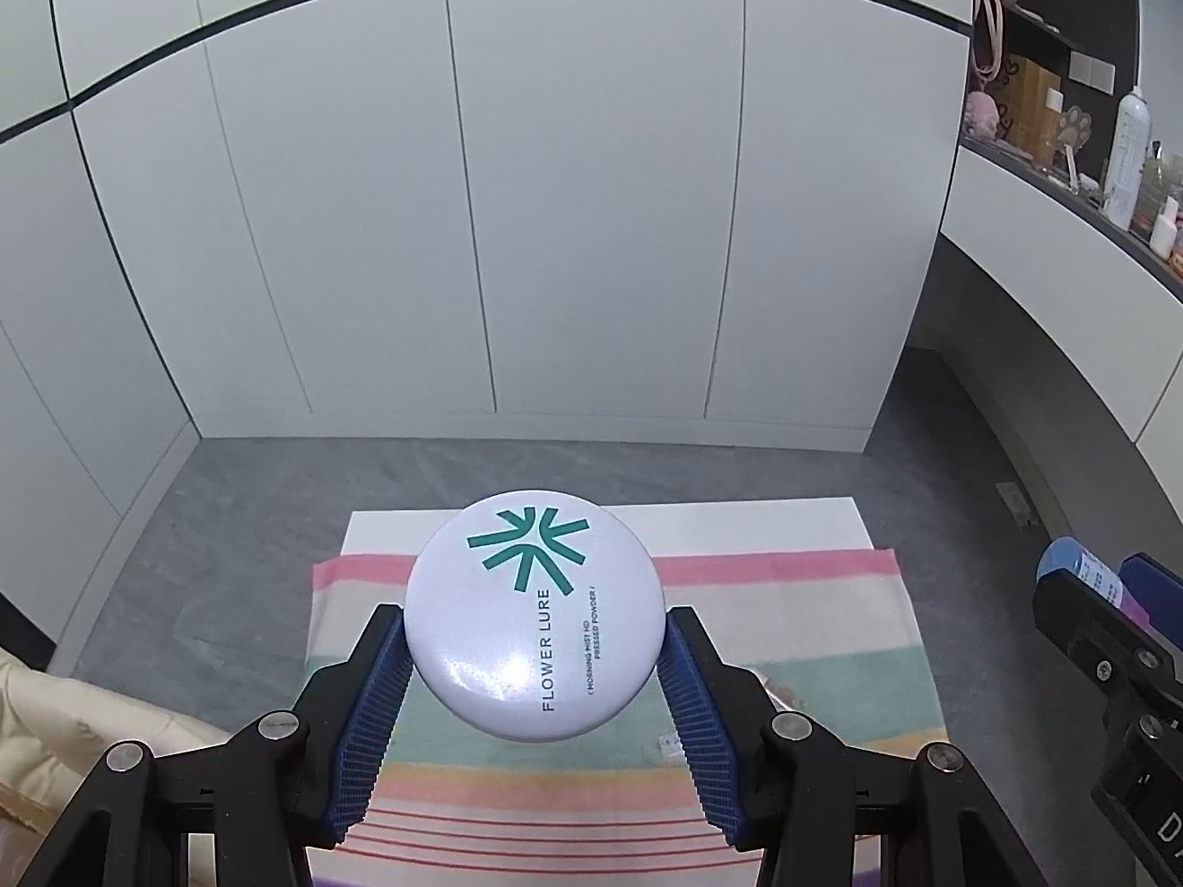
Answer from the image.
Compare the depth of the round white compact and the striped cloth; which is closer to the camera? The round white compact.
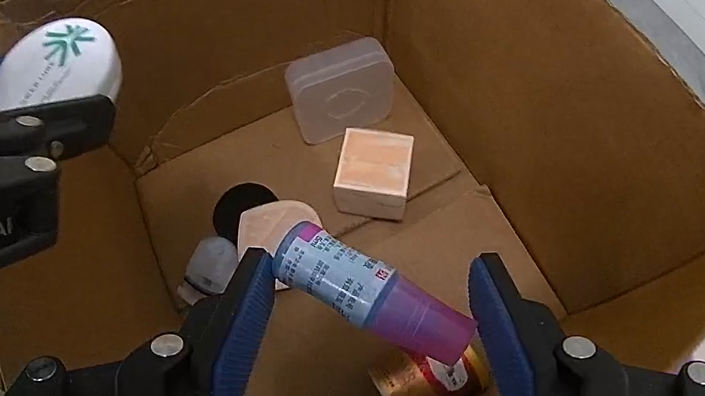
Compare the depth of the gold can and the peach cube box; which is closer to the camera? The gold can.
